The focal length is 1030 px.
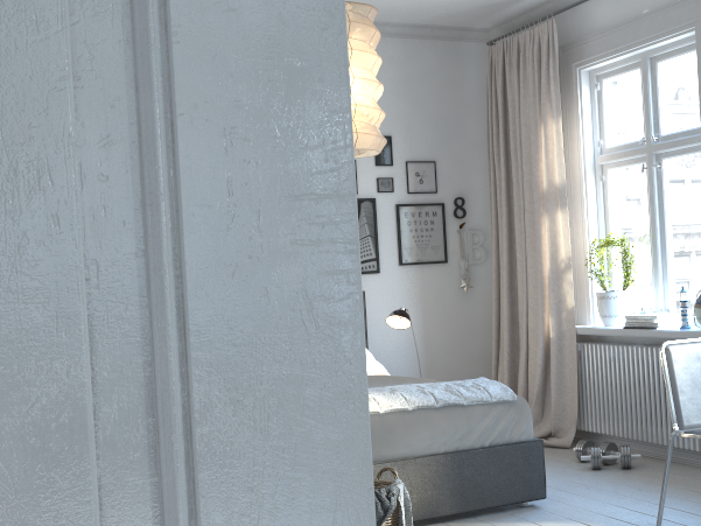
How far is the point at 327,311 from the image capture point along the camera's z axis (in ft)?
2.28

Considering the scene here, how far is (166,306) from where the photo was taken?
25.8 inches

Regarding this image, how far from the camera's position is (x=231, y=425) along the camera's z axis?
666 mm

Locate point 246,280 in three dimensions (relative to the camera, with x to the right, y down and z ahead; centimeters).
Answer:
(-7, 1, 67)

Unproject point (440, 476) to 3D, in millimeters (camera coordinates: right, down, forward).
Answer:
(404, 959, 4611)

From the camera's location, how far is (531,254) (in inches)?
258

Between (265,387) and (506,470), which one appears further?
(506,470)

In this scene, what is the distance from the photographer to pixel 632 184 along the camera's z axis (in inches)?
243

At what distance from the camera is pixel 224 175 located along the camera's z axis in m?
0.67

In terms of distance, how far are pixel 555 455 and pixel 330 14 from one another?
5.71m

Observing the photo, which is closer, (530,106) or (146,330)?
(146,330)

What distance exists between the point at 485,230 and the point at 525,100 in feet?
3.54

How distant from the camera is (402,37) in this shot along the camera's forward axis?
7.07m

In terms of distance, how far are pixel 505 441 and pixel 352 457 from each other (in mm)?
4194

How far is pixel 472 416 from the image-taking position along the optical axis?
468cm

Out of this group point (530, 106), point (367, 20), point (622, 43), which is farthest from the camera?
point (530, 106)

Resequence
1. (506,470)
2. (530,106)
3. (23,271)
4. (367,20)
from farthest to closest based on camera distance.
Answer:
(530,106) > (506,470) > (367,20) > (23,271)

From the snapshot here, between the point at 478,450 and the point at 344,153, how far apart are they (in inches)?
163

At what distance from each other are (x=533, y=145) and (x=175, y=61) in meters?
5.95

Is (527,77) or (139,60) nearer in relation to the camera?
(139,60)

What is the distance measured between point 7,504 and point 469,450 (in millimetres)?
4188

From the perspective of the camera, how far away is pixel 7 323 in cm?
62

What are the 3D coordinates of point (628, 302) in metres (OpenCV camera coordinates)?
(1.66, 0.24, 6.09)
